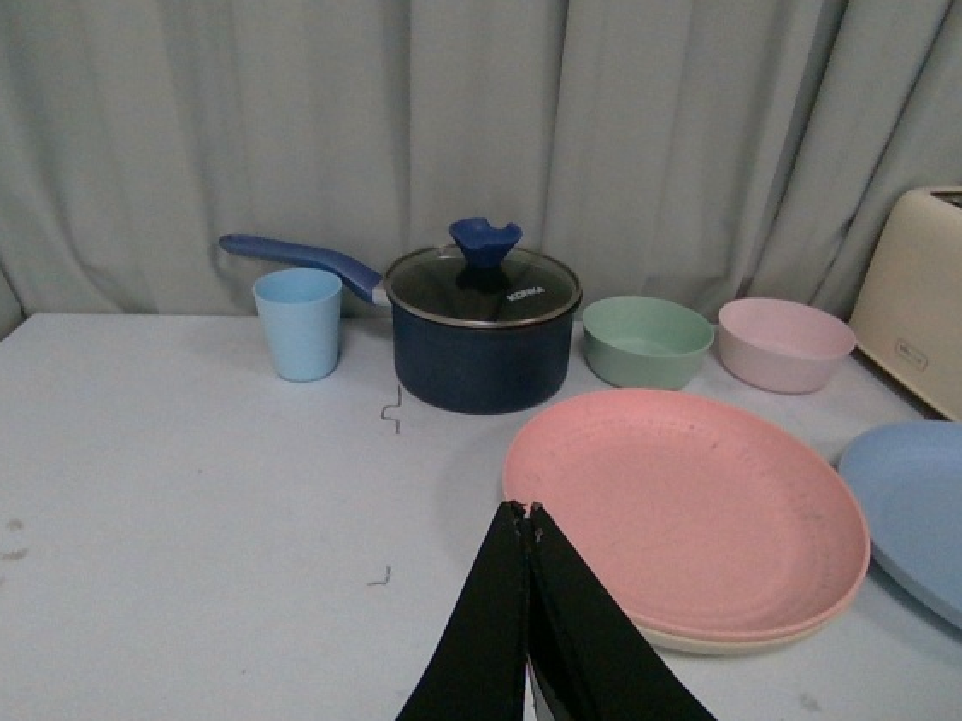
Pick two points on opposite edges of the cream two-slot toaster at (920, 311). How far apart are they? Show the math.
Real span ≈ 18.9 cm
Edges: (920, 188), (920, 398)
Span in pixels = 398 − 188 = 210 px
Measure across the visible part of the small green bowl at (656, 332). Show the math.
Real span ≈ 11.2 cm
Edges: (585, 339), (712, 345)
Span in pixels = √((712 − 585)² + (345 − 339)²) = 127 px
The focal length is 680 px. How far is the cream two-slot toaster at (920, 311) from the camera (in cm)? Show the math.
Depth = focal length × real span ÷ span in pixels = 680 × 18.9 ÷ 210 = 61.2 cm
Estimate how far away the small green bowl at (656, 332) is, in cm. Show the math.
Depth = focal length × real span ÷ span in pixels = 680 × 11.2 ÷ 127 = 60.0 cm
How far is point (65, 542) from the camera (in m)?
0.45
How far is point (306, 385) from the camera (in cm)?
60.7
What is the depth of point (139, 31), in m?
0.54
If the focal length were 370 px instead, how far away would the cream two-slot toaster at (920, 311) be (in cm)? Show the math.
Depth = focal length × real span ÷ span in pixels = 370 × 18.9 ÷ 210 = 33.3 cm
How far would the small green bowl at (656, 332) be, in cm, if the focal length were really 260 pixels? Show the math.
Depth = focal length × real span ÷ span in pixels = 260 × 11.2 ÷ 127 = 22.9 cm
